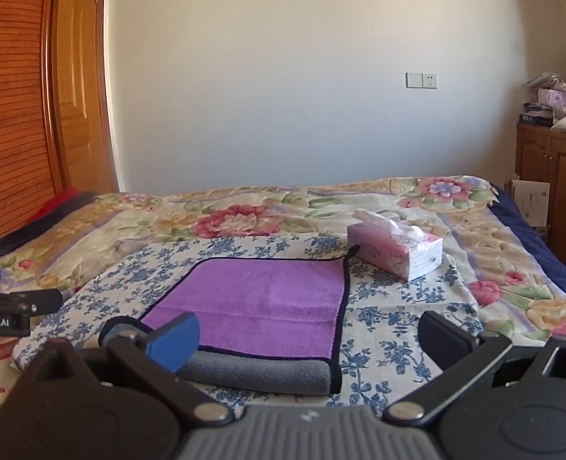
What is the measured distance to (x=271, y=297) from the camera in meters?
0.491

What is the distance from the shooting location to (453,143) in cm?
164.5

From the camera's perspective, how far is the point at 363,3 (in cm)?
147.0

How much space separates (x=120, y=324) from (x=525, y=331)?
564 millimetres

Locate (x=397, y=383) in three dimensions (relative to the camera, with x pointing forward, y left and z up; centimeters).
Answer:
(30.7, -11.8, -16.2)

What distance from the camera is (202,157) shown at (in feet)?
6.511

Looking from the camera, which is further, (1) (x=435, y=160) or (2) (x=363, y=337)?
(1) (x=435, y=160)

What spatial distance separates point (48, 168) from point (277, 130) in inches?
48.79

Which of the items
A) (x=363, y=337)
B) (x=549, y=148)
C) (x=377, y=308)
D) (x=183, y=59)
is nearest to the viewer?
(x=363, y=337)

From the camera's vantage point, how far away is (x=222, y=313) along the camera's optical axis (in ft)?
1.521

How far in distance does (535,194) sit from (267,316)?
154.5 cm

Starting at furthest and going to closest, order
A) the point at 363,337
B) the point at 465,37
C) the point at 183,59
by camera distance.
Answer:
the point at 183,59
the point at 465,37
the point at 363,337

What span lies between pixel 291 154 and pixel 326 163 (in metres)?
0.207

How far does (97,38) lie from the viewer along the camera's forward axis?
5.516ft

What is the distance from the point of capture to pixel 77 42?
153.2cm

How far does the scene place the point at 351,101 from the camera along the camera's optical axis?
169.4 cm

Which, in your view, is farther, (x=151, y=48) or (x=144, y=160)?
(x=144, y=160)

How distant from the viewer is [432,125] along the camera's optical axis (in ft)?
5.374

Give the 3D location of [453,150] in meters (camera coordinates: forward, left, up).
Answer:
(1.656, -0.955, 0.459)

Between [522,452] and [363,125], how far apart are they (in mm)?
1845

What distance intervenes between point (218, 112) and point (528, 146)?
178.7 centimetres

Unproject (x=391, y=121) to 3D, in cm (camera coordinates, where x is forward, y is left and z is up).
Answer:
(168.4, -58.5, 60.3)

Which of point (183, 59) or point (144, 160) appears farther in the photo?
point (144, 160)
